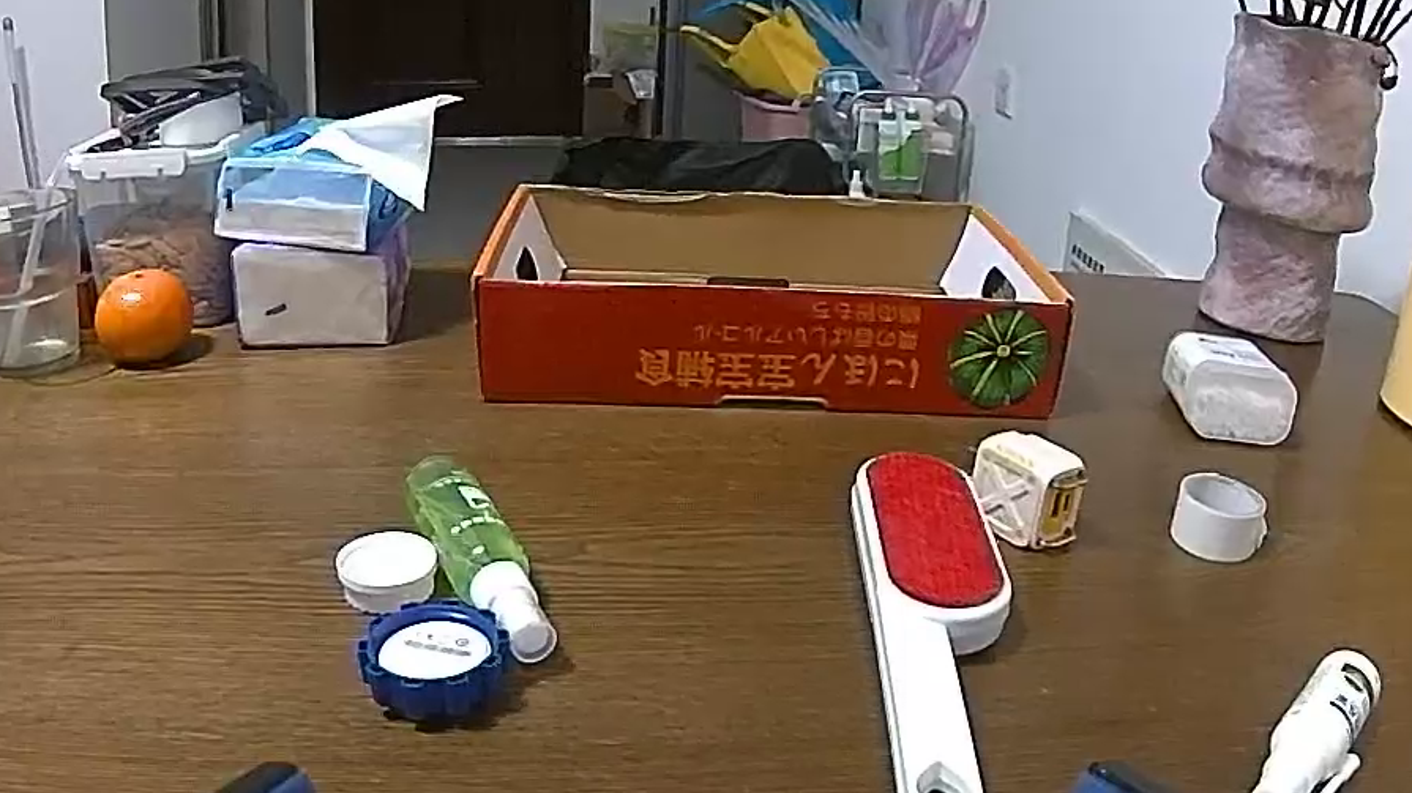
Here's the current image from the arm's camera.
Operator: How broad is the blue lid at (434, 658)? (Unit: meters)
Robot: 0.052 m or so.
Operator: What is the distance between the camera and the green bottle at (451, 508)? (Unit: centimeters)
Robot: Looks like 46.7 cm.
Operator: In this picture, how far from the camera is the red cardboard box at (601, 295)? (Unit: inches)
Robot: 23.7 in from the camera.
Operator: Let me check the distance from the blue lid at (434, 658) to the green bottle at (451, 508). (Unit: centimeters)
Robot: Roughly 8.6 cm.
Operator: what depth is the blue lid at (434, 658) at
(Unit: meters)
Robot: About 0.398 m from the camera.
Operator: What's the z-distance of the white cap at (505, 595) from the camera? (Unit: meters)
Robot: Looks like 0.426 m.
